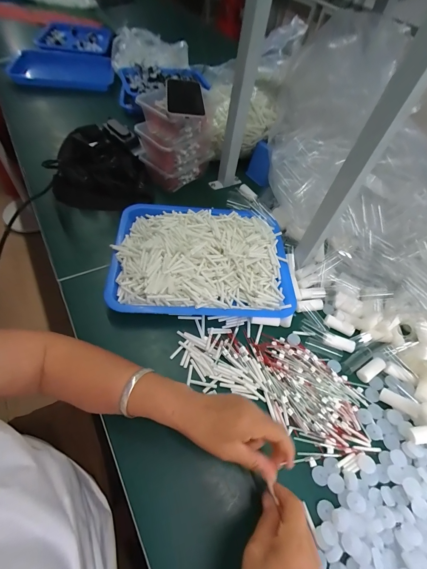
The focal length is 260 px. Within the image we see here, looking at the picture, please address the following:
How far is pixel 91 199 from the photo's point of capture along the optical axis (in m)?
0.533

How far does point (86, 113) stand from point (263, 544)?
1018mm

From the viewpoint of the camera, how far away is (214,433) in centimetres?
28.7

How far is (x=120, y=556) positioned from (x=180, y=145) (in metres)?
0.708

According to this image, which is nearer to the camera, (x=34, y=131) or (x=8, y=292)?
(x=34, y=131)

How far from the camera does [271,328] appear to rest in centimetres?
46.6

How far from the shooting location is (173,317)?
1.512 feet

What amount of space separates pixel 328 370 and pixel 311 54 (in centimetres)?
59.7

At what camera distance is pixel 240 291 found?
0.493 metres

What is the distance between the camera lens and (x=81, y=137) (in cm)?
61.1

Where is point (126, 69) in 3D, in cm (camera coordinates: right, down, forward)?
(-24.2, -59.7, 73.6)

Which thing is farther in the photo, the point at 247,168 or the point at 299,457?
the point at 247,168

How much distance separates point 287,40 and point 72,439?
1.308 meters

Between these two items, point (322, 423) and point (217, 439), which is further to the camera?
point (322, 423)

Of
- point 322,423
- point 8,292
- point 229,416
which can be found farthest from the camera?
point 8,292

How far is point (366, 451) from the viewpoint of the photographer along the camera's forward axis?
1.232 ft

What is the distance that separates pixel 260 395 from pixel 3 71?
3.689 ft

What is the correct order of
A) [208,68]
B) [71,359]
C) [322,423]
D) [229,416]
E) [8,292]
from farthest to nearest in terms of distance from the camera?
[8,292]
[208,68]
[322,423]
[71,359]
[229,416]

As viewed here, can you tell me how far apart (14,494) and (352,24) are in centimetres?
87.0

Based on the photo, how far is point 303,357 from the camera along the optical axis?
1.401 ft

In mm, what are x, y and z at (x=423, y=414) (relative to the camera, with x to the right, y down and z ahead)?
(293, 181, 368)

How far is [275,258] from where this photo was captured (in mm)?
520

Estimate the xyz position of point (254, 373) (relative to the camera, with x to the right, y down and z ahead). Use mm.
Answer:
(63, 138, 409)
